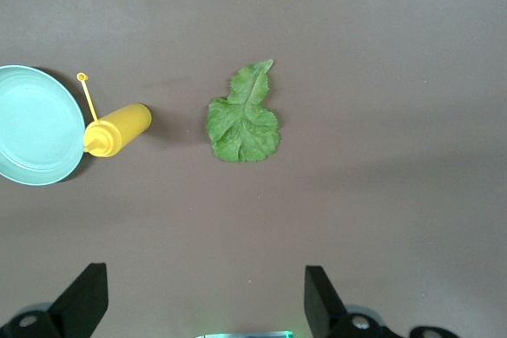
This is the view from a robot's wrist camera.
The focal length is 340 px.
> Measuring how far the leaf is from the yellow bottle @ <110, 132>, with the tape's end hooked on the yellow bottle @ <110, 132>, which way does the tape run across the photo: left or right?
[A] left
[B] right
B
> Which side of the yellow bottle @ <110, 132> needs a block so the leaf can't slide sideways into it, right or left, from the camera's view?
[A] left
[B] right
B
